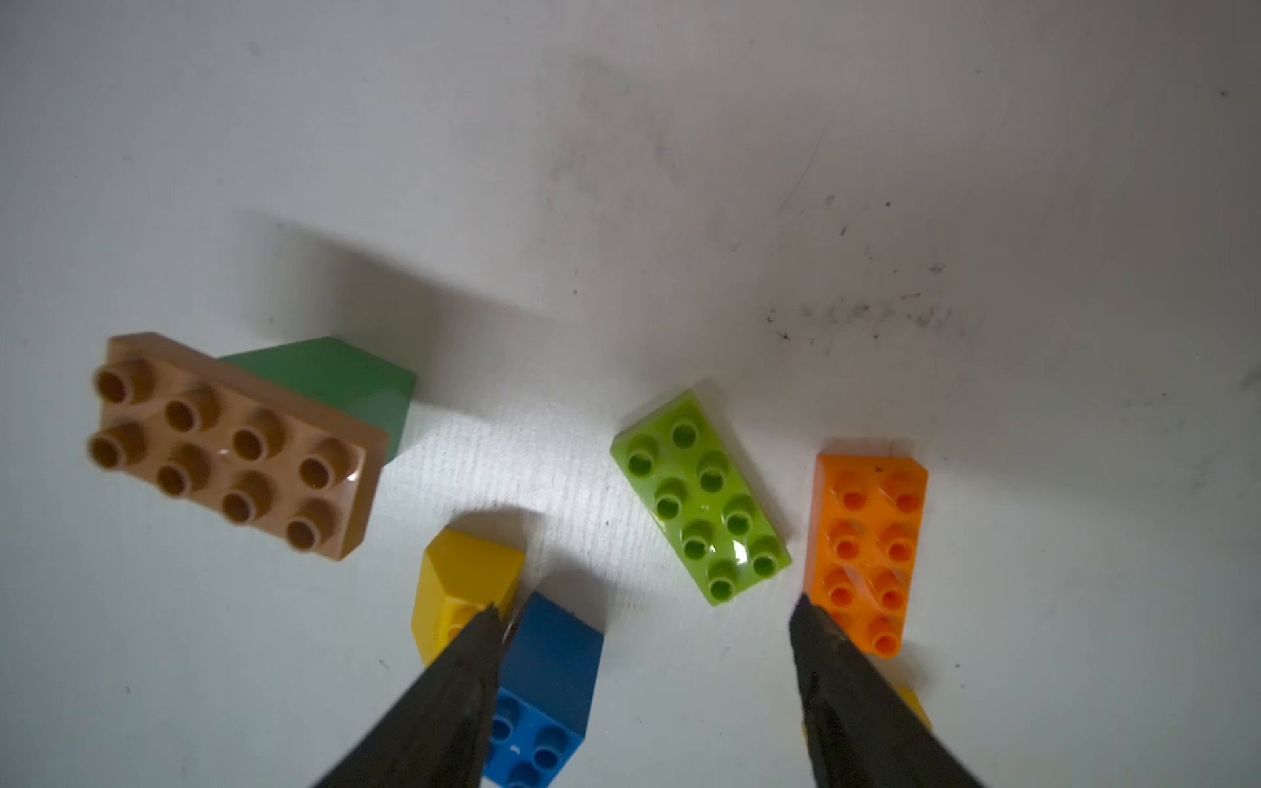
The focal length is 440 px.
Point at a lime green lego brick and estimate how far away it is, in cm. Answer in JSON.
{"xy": [672, 455], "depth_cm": 14.3}
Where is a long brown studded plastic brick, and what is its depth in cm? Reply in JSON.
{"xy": [234, 444], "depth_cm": 10.0}
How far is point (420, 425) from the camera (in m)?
0.156
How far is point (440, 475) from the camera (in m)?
0.159
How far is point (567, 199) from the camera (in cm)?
14.0
